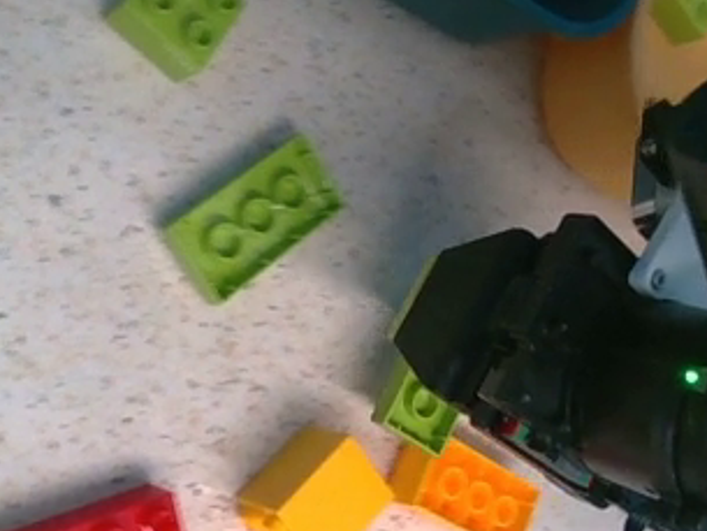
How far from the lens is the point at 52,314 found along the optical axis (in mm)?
289

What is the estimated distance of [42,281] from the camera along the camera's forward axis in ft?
0.94

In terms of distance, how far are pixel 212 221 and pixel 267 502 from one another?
3.85 inches

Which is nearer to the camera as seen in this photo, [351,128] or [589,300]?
[589,300]

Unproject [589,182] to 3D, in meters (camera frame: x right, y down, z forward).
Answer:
(0.114, -0.040, 0.433)

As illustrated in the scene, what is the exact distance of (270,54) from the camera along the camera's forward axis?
340mm

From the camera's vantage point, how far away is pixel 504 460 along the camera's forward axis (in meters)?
0.40

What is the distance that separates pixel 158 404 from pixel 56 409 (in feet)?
0.11

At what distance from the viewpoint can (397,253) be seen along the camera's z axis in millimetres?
368

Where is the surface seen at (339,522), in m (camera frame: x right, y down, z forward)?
(-0.005, 0.090, 0.309)

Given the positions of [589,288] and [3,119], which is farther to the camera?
[3,119]

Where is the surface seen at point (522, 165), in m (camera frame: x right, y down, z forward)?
(0.077, -0.045, 0.411)

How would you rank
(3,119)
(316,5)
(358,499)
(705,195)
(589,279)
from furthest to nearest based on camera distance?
1. (316,5)
2. (358,499)
3. (3,119)
4. (589,279)
5. (705,195)

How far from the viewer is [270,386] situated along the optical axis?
332mm

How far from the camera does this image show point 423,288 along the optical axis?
304 millimetres

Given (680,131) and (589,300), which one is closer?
(680,131)

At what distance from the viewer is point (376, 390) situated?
1.178 feet

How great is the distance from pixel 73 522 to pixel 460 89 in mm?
234

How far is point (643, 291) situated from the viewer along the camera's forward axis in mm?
262

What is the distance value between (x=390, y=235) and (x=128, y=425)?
0.13 meters

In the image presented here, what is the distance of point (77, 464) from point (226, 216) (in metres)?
0.10

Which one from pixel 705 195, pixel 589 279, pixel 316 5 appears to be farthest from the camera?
pixel 316 5

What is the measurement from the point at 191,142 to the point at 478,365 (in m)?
0.13
